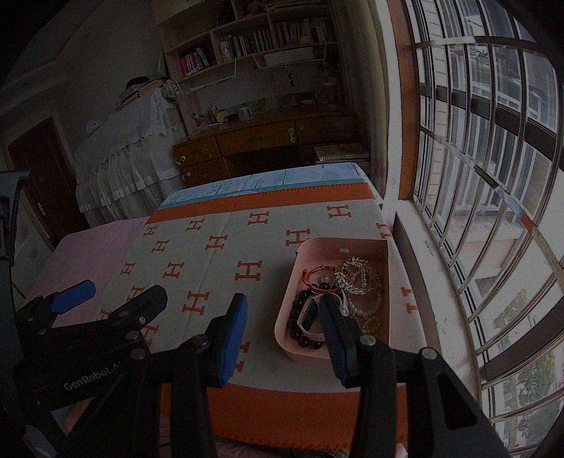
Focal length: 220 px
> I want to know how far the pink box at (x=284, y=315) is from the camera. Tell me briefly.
Roughly 10.0 in from the viewpoint.
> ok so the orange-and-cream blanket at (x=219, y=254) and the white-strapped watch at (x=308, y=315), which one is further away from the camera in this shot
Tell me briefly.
Probably the orange-and-cream blanket.
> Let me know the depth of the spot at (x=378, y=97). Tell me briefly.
Approximately 22.4 in.
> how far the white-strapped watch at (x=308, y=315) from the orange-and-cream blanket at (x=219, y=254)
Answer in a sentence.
It comes to 9.2 in.
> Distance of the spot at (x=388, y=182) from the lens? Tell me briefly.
30.3 in or so.
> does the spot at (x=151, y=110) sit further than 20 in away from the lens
Yes.
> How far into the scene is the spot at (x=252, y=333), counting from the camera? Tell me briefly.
Somewhere near 10.9 in.
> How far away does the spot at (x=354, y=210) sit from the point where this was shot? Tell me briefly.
Estimated at 16.9 in.
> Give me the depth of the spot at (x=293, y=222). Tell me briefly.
Roughly 17.3 in.
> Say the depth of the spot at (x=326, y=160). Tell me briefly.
36.1 in, roughly.
